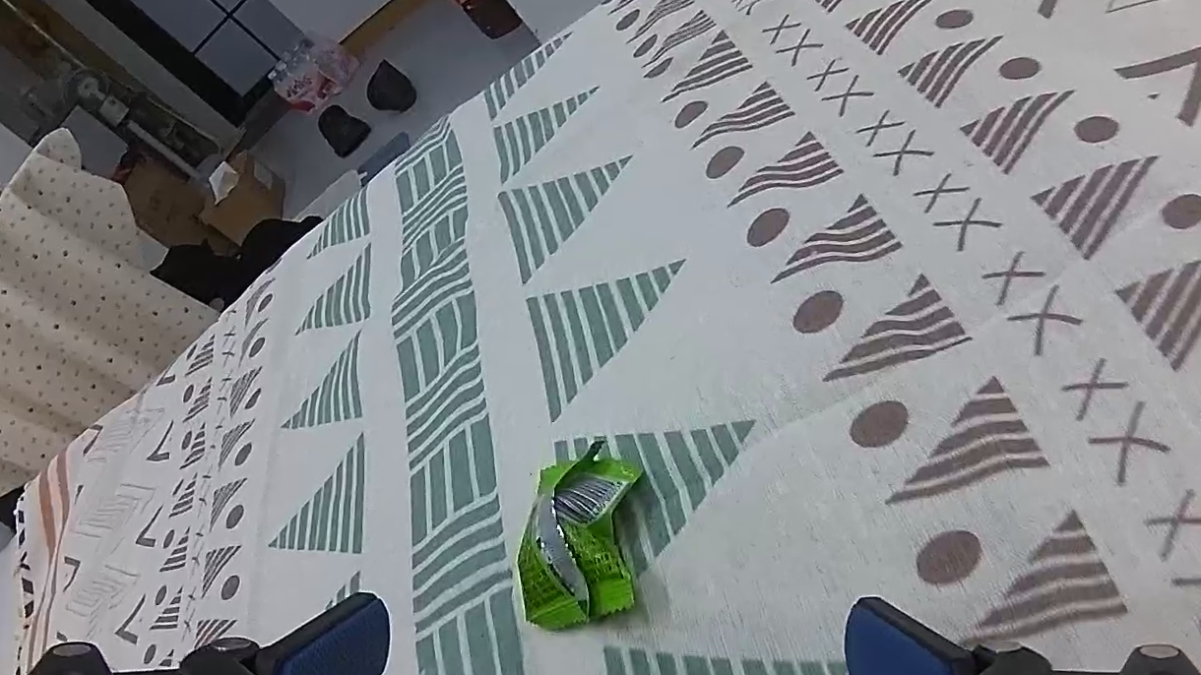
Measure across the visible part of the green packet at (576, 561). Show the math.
Physical size ≈ 5.6 cm
Endpoints: (573, 624), (584, 453)
Apparent size = √((584 − 573)² + (624 − 453)²) = 171 px
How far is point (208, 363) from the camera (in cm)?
53.6
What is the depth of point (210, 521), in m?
0.41
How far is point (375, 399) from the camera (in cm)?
36.0
